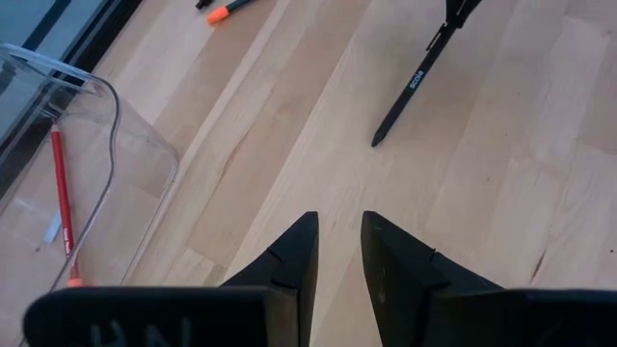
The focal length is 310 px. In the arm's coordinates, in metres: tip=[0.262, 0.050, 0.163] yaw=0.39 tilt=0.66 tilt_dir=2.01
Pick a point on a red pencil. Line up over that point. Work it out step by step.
Red pencil: at (65, 207)
Going straight down, the gripper lands at: (330, 257)
Error right in the image ≈ -0.253 m
Error up in the image ≈ 0.045 m
Image right, in the arm's axes = (cos(yaw), sin(yaw)) = (cos(0.39), sin(0.39)) = (0.925, 0.380)
Image up, in the arm's axes = (-sin(yaw), cos(yaw)) = (-0.380, 0.925)
Move = error right · image right + error up · image up = -0.253 · (0.925, 0.380) + 0.045 · (-0.380, 0.925) = (-0.251, -0.055) m
Target = tip + move = (0.262, 0.050) + (-0.251, -0.055) = (0.011, -0.005) m
Distance to move = √((-0.251)² + (-0.055)²) = 0.257 m
Lined up already (within 0.02 m)? 0.257 ≥ 0.02, so no
